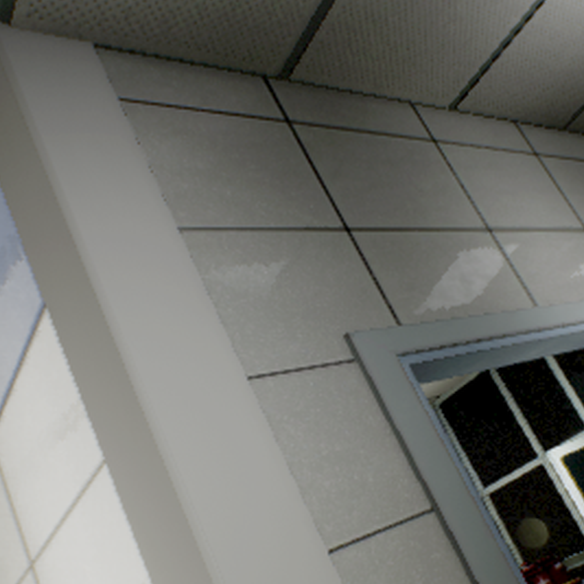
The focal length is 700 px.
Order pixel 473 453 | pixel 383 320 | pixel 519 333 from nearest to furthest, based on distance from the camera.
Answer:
pixel 383 320 → pixel 519 333 → pixel 473 453

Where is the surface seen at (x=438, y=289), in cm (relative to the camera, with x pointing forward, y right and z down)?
(249, 53, 0)

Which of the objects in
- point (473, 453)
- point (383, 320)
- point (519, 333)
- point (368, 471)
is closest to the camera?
point (368, 471)

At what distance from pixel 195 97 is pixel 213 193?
0.43 metres

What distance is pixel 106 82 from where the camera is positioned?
2210 mm

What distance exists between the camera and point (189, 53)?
97.4 inches

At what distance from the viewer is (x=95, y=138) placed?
204 cm

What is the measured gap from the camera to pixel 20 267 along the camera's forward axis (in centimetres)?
219

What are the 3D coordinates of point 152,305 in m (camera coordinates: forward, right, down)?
(1.78, -0.34, 0.04)

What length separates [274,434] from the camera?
5.72ft

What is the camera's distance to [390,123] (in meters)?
3.03

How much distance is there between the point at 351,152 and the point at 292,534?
5.28 ft

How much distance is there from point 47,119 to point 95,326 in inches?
24.1

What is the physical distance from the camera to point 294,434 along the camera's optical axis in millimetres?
1772

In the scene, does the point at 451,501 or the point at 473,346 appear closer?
the point at 451,501

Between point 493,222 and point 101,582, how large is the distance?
2077mm

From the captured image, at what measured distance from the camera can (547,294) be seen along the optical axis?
2.87m

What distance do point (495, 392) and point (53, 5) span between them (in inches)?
267

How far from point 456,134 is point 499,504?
19.3 ft

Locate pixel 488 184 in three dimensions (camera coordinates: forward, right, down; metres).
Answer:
(3.17, 0.89, -0.47)

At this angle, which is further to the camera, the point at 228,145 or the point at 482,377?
the point at 482,377

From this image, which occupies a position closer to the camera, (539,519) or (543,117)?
(543,117)

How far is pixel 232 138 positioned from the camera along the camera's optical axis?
2401 mm
